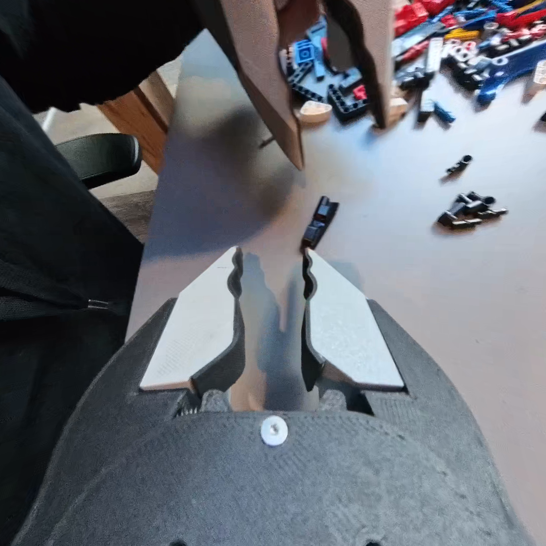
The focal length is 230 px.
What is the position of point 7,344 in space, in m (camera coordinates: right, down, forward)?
(-0.158, 0.043, 0.136)

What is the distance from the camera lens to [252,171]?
0.657ft

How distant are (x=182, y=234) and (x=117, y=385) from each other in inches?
5.97

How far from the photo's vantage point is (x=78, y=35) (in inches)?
8.07

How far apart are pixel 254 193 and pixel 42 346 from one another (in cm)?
18.5

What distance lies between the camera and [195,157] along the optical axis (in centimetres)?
22.0

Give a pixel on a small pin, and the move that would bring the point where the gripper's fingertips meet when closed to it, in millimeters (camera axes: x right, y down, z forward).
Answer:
[459, 164], offset (128, -61, 4)

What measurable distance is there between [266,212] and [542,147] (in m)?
0.193

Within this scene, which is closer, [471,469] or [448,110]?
[471,469]

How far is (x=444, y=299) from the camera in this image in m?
0.139

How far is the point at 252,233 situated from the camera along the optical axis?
181 millimetres

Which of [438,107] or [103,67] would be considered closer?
[438,107]

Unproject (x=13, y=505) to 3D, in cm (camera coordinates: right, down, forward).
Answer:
(-14.7, 13.2, 13.0)

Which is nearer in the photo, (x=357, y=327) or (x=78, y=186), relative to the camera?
(x=357, y=327)

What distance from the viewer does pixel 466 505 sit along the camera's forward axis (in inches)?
1.58

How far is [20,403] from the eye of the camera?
13.6 centimetres

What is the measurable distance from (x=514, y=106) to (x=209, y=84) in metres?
0.272

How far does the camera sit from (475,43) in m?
0.192
